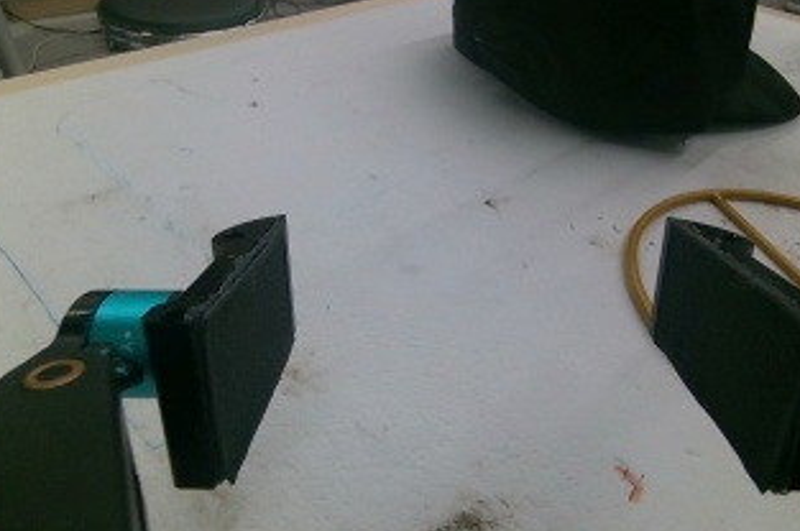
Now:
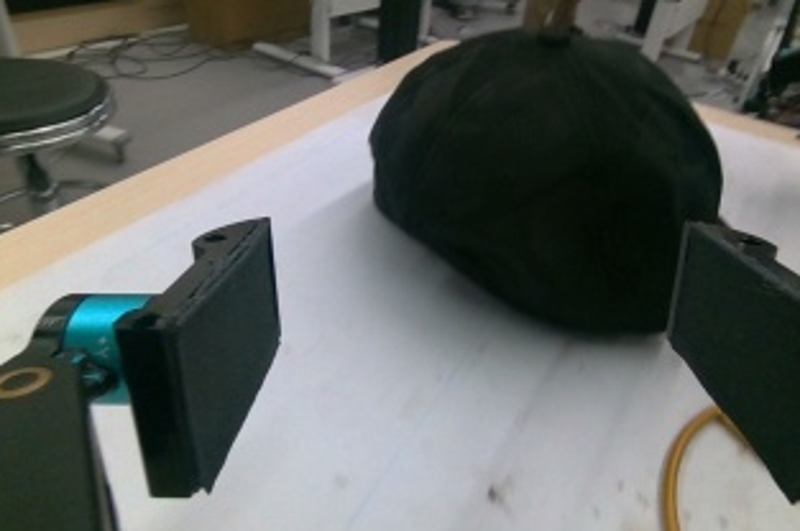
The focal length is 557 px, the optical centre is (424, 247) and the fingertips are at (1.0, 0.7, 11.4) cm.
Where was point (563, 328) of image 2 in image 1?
[590, 130]
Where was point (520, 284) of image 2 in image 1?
[548, 76]
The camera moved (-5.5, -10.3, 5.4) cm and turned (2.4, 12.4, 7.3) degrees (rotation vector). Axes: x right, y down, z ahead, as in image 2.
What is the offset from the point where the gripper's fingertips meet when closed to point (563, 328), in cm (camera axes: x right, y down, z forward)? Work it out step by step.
Match in image 1: (590, 130)
Lens distortion: small
Without the rotation = (590, 130) rotated by (-2.4, -12.4, -7.3) degrees = (451, 146)
Shift in y = 146 - 328 = -182 px
Pixels from centre = 146 - 247 = -101 px
Depth = (focal length * move down - pixels from centre * move ahead) / shift = (557 * (-10.3) - (-101) * 5.4) / (-182) = (-5737.1 - (-545.4)) / (-182) = -5191.7 / (-182) = 28.5 cm
Right of the camera = (x - centre x) * depth / focal length = (563 - 424) * 28.5 / 557 = 7.1 cm
Down from the camera = (y - centre y) * depth / focal length = (328 - 247) * 28.5 / 557 = 4.1 cm
Offset = (right, down, depth) - fingertips = (7.1, 4.1, 28.5) - (1.0, 0.7, 11.4) = (6.1, 3.4, 17.1) cm
Would closing now pinch that exact spot? no
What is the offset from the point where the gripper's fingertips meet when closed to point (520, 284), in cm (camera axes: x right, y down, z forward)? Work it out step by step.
Match in image 1: (548, 76)
Lens distortion: small
Without the rotation = (548, 76) rotated by (-2.4, -12.4, -7.3) degrees = (405, 98)
Shift in y = 98 - 284 = -186 px
Pixels from centre = 98 - 247 = -149 px
Depth = (focal length * move down - pixels from centre * move ahead) / shift = (557 * (-10.3) - (-149) * 5.4) / (-186) = (-5737.1 - (-804.6)) / (-186) = -4932.5 / (-186) = 26.5 cm
Right of the camera = (x - centre x) * depth / focal length = (520 - 424) * 26.5 / 557 = 4.6 cm
Down from the camera = (y - centre y) * depth / focal length = (284 - 247) * 26.5 / 557 = 1.8 cm
Offset = (right, down, depth) - fingertips = (4.6, 1.8, 26.5) - (1.0, 0.7, 11.4) = (3.6, 1.1, 15.1) cm
Would closing now pinch that exact spot? no
